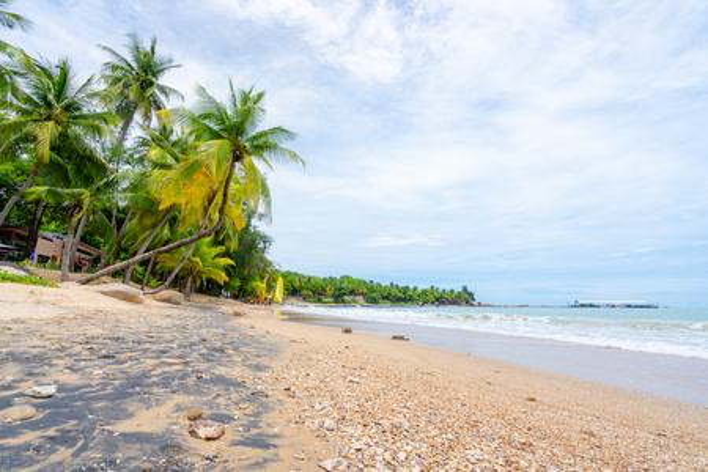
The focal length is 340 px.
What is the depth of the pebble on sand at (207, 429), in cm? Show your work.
Edge pixels: (188, 428), (225, 432)
Actual size: about 27.5 cm
Apparent size = sqrt((225 - 188)^2 + (432 - 428)^2) = 37 px
Depth = focal length * actual size / apparent size = 340 * 27.5 / 37 = 252.7 cm
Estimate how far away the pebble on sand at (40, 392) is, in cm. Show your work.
Edge pixels: (23, 393), (57, 390)
Actual size: about 27.4 cm
Apparent size = sqrt((57 - 23)^2 + (393 - 390)^2) = 34 px
Depth = focal length * actual size / apparent size = 340 * 27.4 / 34 = 274.0 cm
